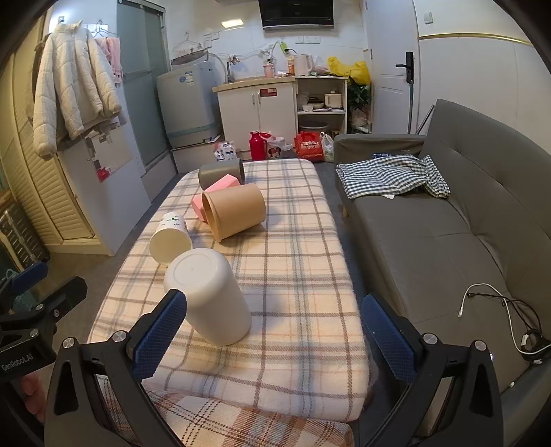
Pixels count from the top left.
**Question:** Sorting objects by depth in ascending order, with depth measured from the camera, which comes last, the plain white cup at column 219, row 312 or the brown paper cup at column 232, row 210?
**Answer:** The brown paper cup

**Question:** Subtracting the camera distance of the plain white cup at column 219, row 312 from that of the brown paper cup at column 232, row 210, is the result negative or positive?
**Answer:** Positive

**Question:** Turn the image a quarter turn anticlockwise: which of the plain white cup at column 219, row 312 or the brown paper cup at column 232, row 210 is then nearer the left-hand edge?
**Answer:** The brown paper cup

